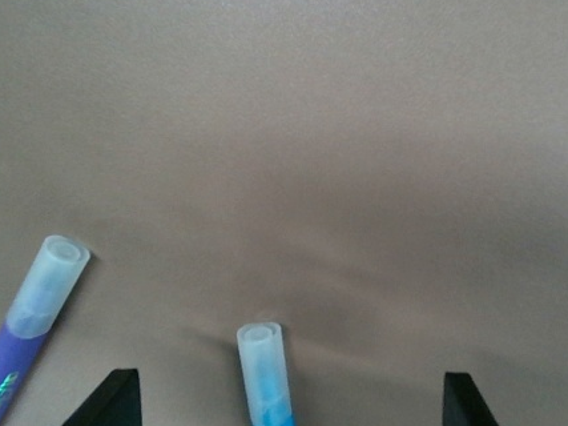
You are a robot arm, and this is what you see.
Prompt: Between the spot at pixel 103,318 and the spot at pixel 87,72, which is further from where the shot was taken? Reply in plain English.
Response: The spot at pixel 103,318 is deeper.

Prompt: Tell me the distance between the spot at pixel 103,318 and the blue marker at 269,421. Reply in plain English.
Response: 2.8 inches

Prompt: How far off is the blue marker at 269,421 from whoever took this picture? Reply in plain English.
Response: I'd estimate 7.3 inches.

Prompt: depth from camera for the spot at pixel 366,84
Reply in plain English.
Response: Looks like 6.2 inches.

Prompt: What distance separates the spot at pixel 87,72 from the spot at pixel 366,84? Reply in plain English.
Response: About 3.5 inches.

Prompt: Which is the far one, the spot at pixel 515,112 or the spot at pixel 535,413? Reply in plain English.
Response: The farther one is the spot at pixel 535,413.

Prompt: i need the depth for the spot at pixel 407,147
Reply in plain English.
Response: Roughly 6.3 inches from the viewpoint.

